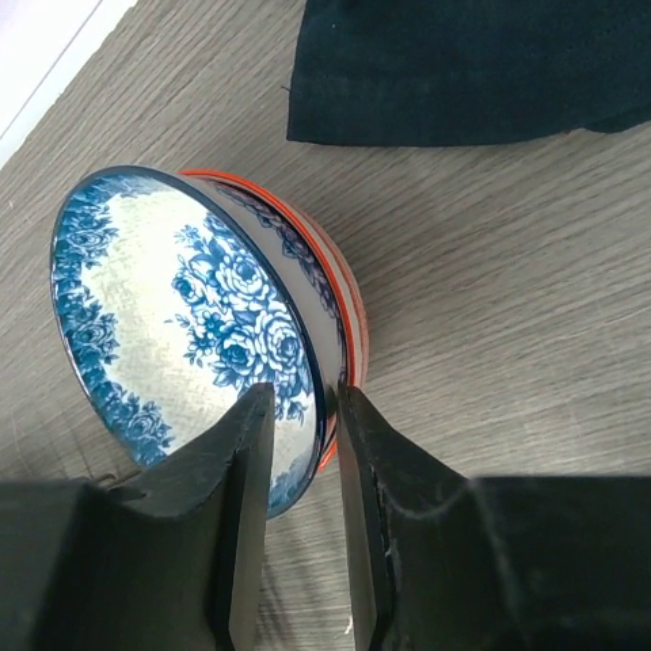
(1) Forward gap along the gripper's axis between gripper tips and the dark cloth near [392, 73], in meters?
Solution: 0.098 meters.
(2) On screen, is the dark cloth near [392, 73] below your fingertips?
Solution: No.
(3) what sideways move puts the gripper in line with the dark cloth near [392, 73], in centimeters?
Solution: Right: 2.9 centimeters.
